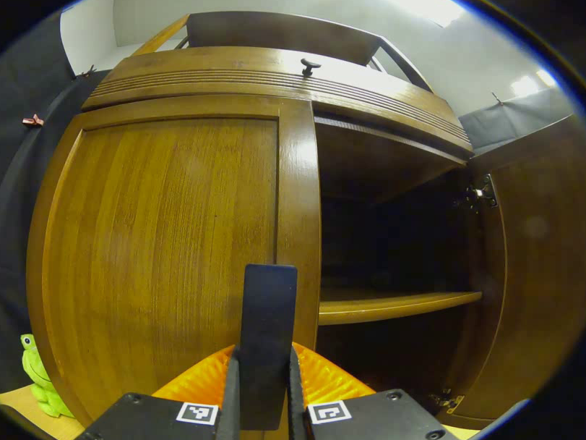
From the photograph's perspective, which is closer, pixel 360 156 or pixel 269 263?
pixel 269 263

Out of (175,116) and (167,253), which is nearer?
(167,253)

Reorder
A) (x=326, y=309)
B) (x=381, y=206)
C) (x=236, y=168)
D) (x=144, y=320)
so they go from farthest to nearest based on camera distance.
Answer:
(x=381, y=206), (x=326, y=309), (x=236, y=168), (x=144, y=320)

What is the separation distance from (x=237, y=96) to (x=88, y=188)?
175mm

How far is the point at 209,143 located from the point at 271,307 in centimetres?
15.6

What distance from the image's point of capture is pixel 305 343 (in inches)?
5.75

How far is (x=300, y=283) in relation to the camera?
0.160 meters

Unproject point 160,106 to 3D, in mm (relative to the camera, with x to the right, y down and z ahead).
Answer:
(-128, -136, 180)

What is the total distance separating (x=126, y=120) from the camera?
0.552 ft

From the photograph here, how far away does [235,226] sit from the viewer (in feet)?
0.541

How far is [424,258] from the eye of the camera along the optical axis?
396mm

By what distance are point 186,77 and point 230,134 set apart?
129 mm

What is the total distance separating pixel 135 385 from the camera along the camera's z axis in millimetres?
108

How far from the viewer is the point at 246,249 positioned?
16.2 cm

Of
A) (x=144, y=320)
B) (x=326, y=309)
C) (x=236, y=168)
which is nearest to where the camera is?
(x=144, y=320)

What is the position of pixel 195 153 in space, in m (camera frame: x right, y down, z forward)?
(-0.080, -0.066, 0.175)

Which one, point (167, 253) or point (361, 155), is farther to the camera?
point (361, 155)

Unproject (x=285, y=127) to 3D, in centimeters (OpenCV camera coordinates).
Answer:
(-0.5, -9.7, 19.7)

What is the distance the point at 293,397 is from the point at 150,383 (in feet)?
0.442

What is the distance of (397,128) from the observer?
0.259m

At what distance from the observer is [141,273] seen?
139 mm

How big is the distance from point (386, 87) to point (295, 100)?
0.587 ft

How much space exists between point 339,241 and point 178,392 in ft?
1.696
